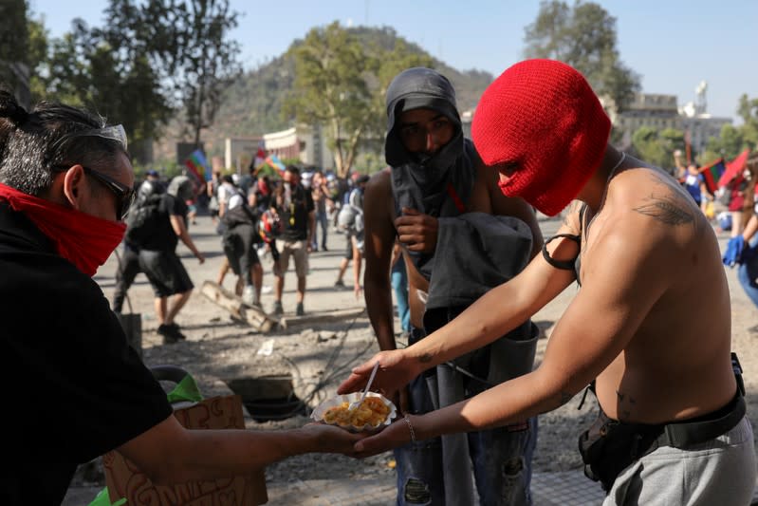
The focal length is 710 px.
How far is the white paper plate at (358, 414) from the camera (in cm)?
234.4
